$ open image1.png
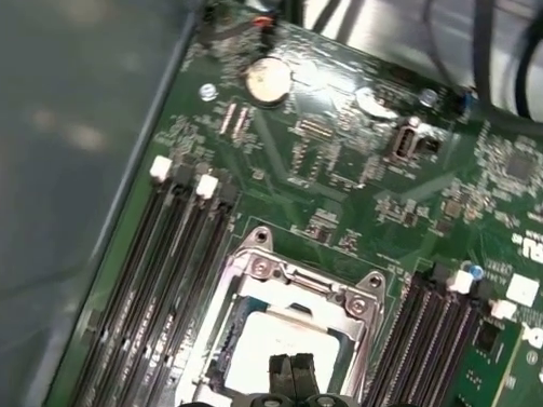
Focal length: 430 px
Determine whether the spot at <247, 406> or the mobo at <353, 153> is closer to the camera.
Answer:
the spot at <247, 406>
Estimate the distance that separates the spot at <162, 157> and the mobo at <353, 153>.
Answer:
8.7 cm
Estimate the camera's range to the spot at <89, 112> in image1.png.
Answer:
13.0 cm
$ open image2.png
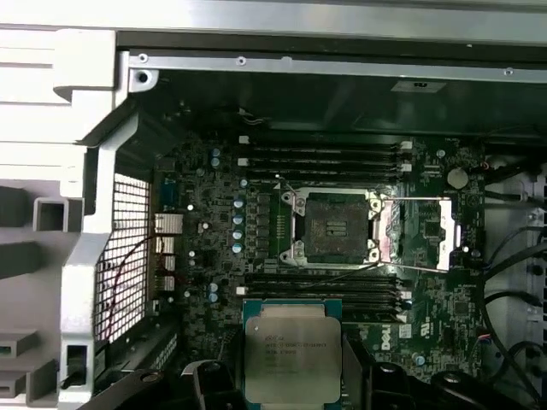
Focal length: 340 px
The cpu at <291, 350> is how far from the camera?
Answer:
15.1 cm
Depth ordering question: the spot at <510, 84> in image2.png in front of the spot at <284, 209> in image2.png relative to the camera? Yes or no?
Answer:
yes
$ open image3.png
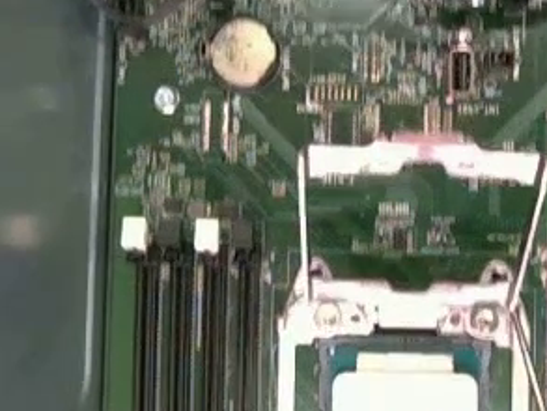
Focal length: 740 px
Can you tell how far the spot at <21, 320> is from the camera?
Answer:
18.8 cm
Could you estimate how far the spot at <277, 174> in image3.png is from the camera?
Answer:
23.0 cm
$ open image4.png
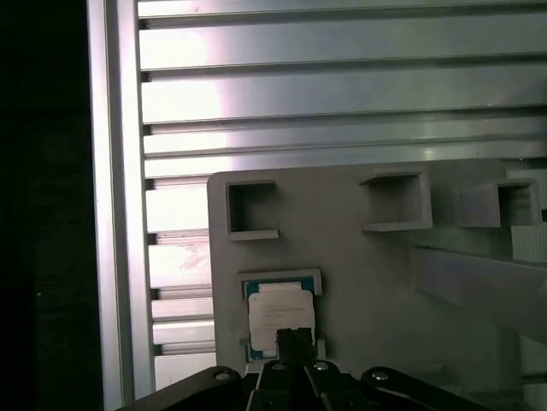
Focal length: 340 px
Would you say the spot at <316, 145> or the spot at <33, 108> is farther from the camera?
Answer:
the spot at <33, 108>
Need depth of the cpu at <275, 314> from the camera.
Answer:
22.3 cm
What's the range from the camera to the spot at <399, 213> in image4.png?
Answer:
23.8 cm
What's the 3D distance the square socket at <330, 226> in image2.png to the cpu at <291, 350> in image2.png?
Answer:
17.9 cm
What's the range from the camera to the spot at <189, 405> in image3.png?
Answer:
23.3 cm
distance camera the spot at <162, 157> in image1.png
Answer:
19.4 cm
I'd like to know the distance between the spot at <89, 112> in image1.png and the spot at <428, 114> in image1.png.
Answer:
14.7 cm
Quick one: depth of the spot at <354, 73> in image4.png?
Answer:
25.1 cm
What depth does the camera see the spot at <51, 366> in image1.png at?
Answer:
18.8 cm
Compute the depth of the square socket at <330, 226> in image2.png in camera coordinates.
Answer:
31.7 cm
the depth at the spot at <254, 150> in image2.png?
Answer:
31.5 cm
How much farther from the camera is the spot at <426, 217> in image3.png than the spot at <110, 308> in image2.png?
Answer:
3.1 cm
